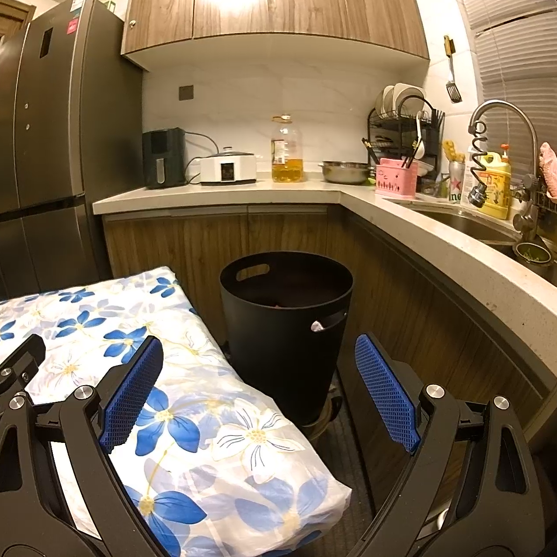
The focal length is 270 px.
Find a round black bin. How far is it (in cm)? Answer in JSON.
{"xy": [295, 317], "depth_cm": 34.0}
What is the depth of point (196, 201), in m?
0.93
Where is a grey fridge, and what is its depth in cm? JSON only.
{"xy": [62, 121], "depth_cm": 67.2}
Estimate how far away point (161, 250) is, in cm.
101.1
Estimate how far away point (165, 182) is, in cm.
116.7
